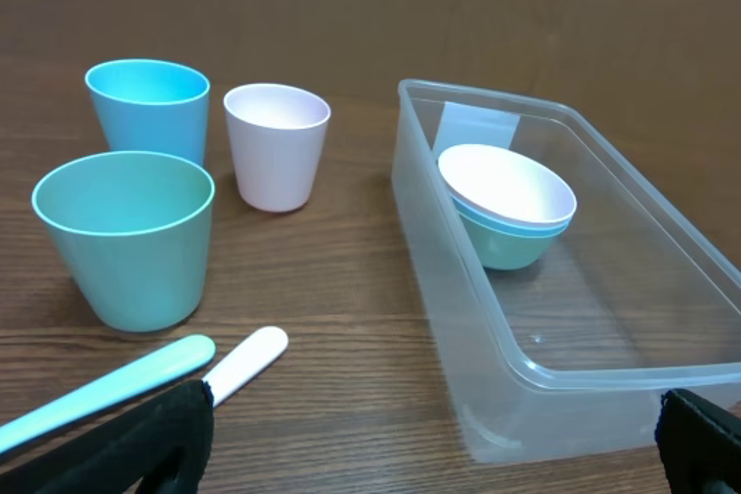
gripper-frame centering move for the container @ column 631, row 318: 15 centimetres to the right / 14 centimetres down.
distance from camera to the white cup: 32 centimetres.
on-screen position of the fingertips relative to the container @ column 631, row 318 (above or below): Below.
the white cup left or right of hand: Left.
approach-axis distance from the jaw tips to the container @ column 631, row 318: 23 centimetres.
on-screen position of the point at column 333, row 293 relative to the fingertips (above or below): Above.
